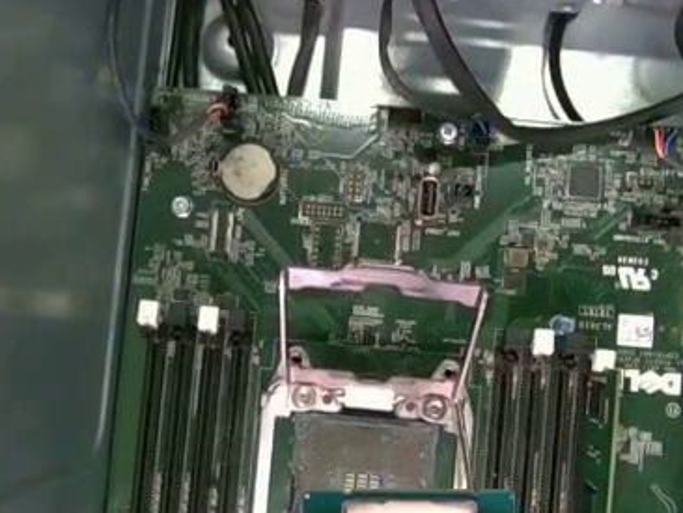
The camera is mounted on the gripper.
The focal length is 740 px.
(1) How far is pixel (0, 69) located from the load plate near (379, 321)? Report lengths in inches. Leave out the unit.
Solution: 5.9
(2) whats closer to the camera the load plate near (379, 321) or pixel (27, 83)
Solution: pixel (27, 83)
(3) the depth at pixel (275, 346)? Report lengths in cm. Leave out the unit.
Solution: 26.7
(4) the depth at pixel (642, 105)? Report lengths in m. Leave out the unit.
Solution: 0.286
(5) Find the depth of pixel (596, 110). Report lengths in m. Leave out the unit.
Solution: 0.286
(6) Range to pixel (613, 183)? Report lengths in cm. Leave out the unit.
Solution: 27.1
